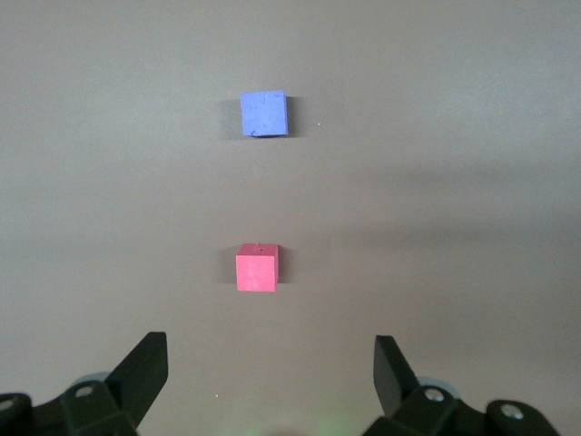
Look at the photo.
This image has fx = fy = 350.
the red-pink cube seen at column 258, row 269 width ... 68 millimeters
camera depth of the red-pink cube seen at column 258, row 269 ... 542 millimeters
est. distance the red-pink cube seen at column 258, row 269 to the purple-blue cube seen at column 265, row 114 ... 228 millimeters
